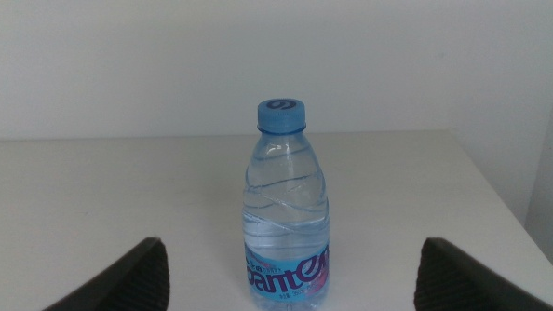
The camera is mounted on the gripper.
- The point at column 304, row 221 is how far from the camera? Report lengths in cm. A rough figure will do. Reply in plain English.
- The camera sees the point at column 304, row 221 at a depth of 28 centimeters.
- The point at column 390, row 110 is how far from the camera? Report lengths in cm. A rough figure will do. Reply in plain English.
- The camera sees the point at column 390, row 110 at a depth of 62 centimeters.
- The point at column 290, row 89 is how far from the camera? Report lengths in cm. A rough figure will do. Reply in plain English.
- The camera sees the point at column 290, row 89 at a depth of 61 centimeters.
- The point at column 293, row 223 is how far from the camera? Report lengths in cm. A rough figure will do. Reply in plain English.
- The camera sees the point at column 293, row 223 at a depth of 28 centimeters.
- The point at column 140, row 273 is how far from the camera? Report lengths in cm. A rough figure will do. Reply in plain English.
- The camera sees the point at column 140, row 273 at a depth of 10 centimeters.
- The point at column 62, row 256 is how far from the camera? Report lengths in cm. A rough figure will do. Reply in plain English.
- The camera sees the point at column 62, row 256 at a depth of 40 centimeters.
